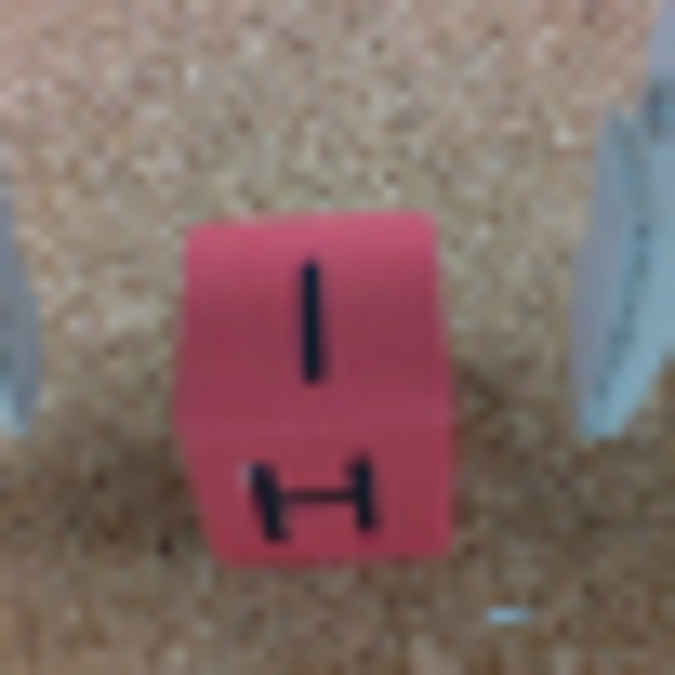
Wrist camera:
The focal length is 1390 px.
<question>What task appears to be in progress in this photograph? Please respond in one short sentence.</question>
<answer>The gripper appears to be positioned to grasp a red block with black markings.</answer>
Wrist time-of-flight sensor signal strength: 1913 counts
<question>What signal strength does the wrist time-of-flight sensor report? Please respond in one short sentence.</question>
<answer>The wrist time-of-flight sensor reports a signal strength of 1913 counts.</answer>
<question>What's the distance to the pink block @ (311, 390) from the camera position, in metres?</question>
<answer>0.171 m.</answer>
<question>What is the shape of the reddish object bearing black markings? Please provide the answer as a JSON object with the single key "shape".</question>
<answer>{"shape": "cube"}</answer>
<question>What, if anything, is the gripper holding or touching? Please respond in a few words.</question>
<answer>Nothing at present.</answer>
